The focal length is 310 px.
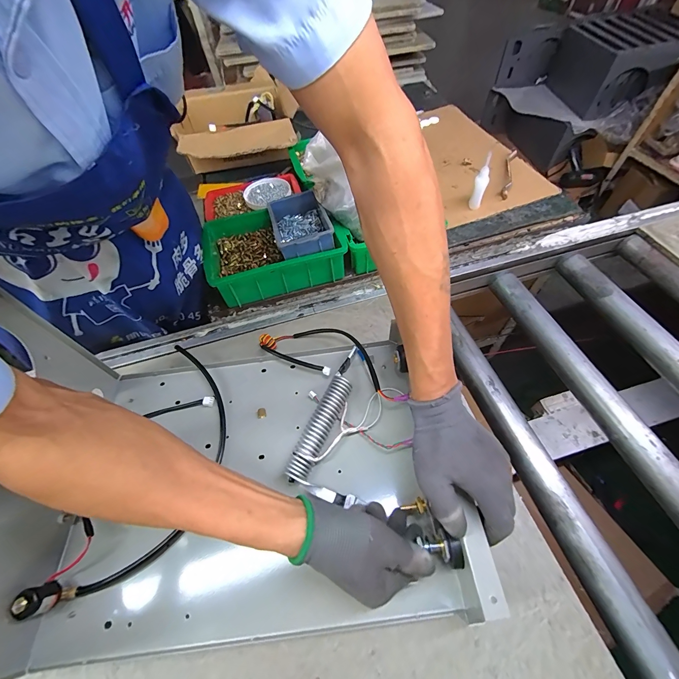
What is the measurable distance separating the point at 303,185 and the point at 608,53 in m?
1.802

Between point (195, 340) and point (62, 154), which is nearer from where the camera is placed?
point (62, 154)

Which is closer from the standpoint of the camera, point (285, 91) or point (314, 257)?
point (314, 257)

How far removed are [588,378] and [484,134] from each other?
0.661m

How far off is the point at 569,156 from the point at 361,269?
70.23 inches

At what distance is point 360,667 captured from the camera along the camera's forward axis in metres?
0.310

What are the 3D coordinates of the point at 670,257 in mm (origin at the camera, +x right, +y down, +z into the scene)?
(620, -155, 586)

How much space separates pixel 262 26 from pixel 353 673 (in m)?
0.540

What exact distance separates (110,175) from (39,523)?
15.12 inches

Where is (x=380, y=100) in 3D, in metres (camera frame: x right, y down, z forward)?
(0.030, -0.174, 0.228)

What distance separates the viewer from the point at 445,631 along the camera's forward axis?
317 millimetres

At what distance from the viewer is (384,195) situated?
259mm

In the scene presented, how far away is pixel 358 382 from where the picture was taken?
466mm

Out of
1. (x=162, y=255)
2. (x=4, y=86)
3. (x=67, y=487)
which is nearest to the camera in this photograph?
(x=4, y=86)

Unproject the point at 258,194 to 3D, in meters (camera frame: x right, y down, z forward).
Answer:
(-0.172, -0.309, 0.663)

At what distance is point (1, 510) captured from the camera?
0.310 meters

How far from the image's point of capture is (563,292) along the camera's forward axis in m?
0.716

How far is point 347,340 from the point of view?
52.2 centimetres

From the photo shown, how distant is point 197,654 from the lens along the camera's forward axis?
1.057ft

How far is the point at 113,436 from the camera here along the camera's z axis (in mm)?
255

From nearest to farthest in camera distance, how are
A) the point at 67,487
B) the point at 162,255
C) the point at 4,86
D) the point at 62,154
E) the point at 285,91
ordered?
1. the point at 4,86
2. the point at 62,154
3. the point at 67,487
4. the point at 162,255
5. the point at 285,91

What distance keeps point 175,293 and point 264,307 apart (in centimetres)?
14.7
